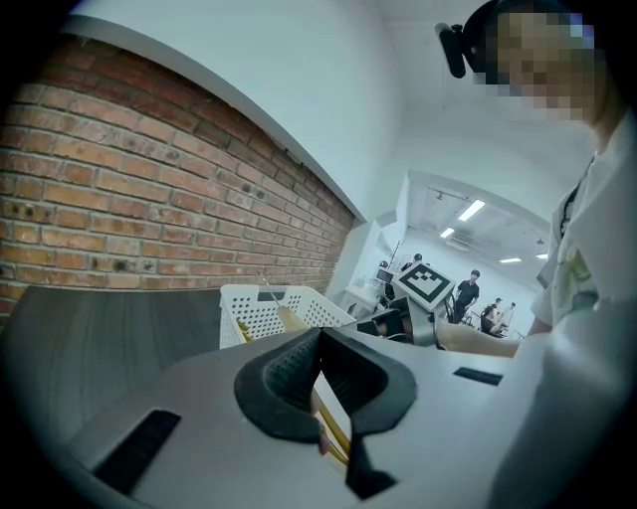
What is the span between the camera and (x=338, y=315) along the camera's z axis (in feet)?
1.196

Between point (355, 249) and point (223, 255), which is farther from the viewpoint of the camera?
point (355, 249)

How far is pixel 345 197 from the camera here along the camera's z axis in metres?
0.971

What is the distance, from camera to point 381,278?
8.450 ft

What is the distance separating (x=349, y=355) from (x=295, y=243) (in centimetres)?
86.0

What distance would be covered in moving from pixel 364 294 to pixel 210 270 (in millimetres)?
1284

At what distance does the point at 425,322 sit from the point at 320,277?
4.110 feet

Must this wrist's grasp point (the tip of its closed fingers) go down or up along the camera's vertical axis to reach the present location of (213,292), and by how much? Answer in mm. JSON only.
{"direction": "down", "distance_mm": 110}

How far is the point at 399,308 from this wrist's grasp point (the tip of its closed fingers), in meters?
0.104

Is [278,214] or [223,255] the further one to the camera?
[278,214]

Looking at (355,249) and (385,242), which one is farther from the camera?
(385,242)

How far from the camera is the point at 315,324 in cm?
40.1

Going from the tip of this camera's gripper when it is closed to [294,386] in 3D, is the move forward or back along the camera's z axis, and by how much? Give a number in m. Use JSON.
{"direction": "back", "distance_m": 0.038}

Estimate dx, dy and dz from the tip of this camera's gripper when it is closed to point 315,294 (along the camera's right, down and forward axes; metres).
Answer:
(-0.022, 0.066, 0.317)

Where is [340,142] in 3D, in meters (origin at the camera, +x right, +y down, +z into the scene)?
(0.111, -0.587, 0.682)

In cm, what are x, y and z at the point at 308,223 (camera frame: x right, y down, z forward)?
(-7.4, -19.5, 94.1)

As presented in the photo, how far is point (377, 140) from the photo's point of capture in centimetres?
101.1

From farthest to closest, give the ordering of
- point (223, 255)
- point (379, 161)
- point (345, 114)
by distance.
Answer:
point (379, 161) → point (345, 114) → point (223, 255)

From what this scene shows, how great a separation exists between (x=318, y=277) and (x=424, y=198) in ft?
12.499

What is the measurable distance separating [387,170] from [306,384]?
70.72 inches

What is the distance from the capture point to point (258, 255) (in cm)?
71.5

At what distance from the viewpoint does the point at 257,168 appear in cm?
54.4

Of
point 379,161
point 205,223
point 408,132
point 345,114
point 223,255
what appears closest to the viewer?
point 205,223

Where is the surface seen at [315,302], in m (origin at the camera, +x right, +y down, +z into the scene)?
(-0.013, 0.141, 0.418)

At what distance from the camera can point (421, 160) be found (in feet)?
4.152

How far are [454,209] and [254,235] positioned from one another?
15.239ft

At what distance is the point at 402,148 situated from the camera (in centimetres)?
135.2
